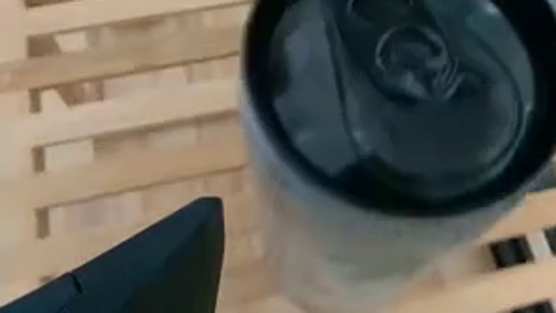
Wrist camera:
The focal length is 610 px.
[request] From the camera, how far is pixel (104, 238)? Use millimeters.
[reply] Approximately 248 mm.
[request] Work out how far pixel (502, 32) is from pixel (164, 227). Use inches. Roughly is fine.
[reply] 3 in
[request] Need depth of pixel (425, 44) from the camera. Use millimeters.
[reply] Maybe 103 mm.
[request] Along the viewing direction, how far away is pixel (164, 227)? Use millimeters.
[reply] Pixel (164, 227) sits about 93 mm away.
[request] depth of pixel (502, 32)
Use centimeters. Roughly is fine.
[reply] That's 11 cm.
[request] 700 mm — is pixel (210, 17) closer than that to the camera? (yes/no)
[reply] Yes
